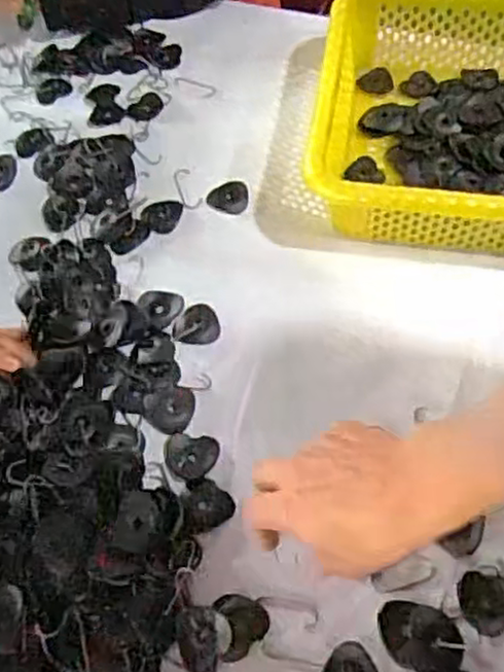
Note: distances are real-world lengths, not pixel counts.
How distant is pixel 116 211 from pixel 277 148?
6.19 inches

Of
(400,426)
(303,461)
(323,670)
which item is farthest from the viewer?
(400,426)

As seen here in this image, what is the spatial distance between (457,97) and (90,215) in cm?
34.8

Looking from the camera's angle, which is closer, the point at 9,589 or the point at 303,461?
the point at 303,461

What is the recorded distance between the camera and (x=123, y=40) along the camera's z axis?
73.3 centimetres

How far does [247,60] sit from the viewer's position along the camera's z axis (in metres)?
0.726

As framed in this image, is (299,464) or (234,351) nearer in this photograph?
(299,464)

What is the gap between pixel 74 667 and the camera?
44.8 centimetres

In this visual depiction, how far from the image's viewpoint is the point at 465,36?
65.2cm

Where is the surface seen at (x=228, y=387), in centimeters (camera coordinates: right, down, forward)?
(-1.7, 3.6, 54.6)

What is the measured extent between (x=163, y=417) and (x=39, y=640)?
0.522ft

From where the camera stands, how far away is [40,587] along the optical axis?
46.3 cm

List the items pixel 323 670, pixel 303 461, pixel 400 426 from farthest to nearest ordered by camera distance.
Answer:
pixel 400 426 > pixel 323 670 > pixel 303 461

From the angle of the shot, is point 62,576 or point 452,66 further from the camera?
point 452,66

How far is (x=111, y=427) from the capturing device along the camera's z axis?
0.527m

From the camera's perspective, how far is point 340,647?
1.506ft

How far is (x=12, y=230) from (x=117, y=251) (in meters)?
0.104

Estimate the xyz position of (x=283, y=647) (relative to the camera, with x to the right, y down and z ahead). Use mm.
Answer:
(19, 185, 463)

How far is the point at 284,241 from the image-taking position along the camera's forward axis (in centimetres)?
60.9

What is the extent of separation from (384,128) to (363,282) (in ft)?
0.535

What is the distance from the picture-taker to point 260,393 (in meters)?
0.543

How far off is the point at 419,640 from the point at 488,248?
0.289 metres

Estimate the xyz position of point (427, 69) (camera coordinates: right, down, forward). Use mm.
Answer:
(170, -258, 682)
